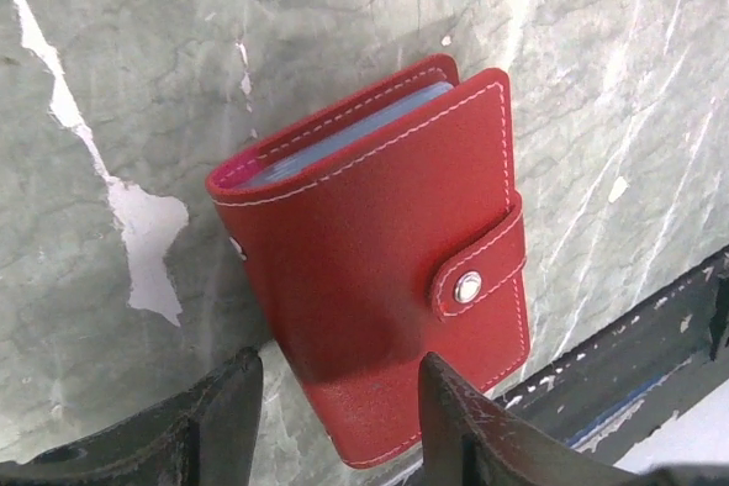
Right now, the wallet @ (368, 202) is 48 mm from the gripper tips.
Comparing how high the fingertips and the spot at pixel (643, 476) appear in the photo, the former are higher.
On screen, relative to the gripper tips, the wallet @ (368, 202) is higher.
